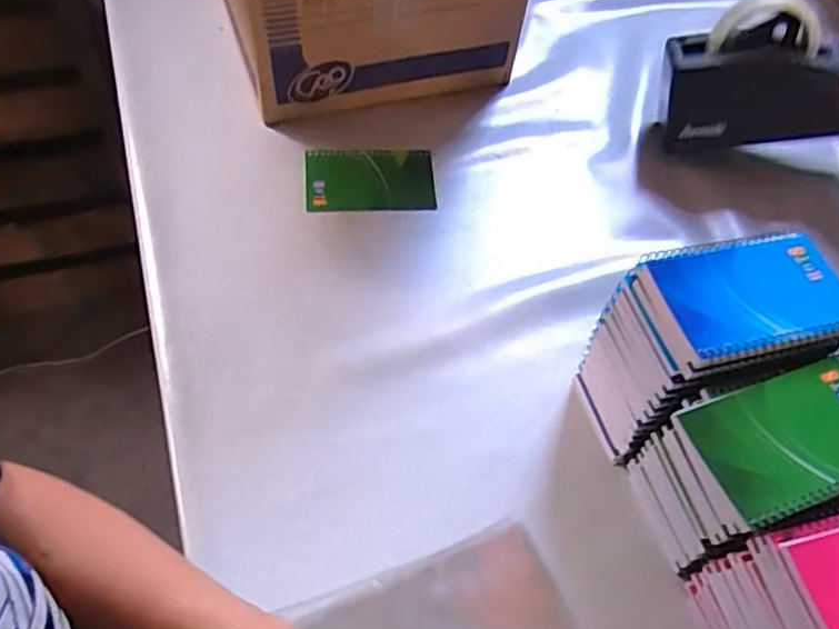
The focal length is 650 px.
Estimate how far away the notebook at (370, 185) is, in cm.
66.6
